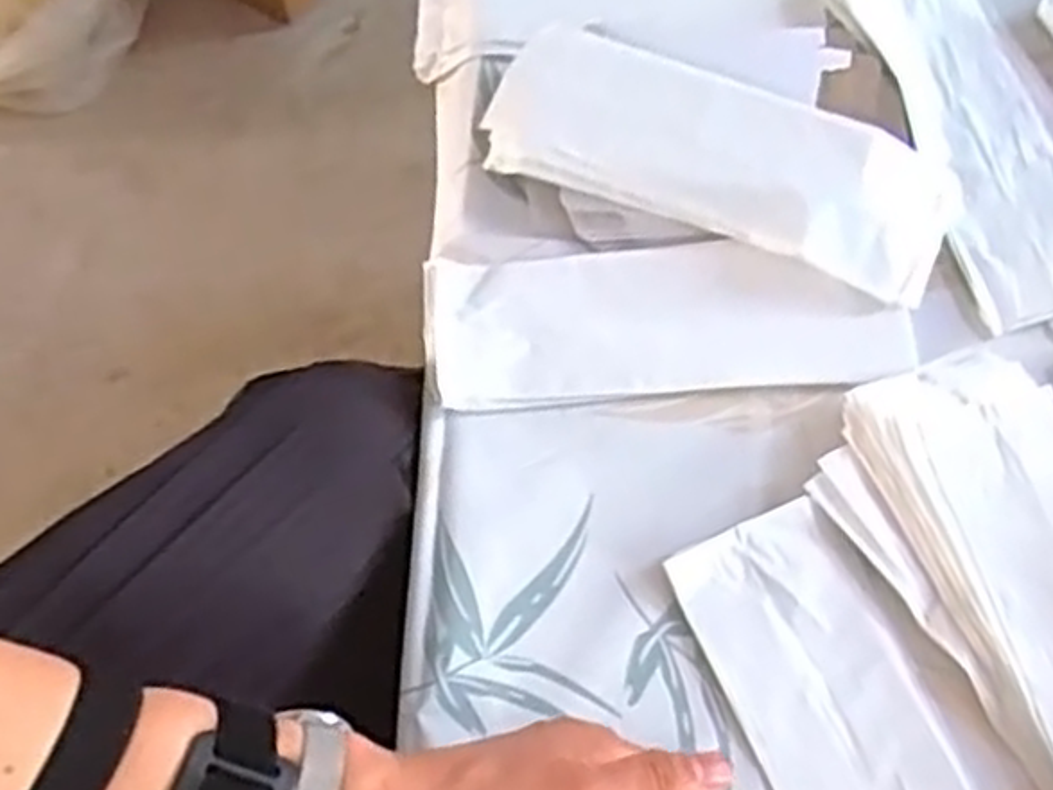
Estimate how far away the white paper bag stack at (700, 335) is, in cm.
63.6
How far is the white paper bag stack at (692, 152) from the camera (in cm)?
66.1
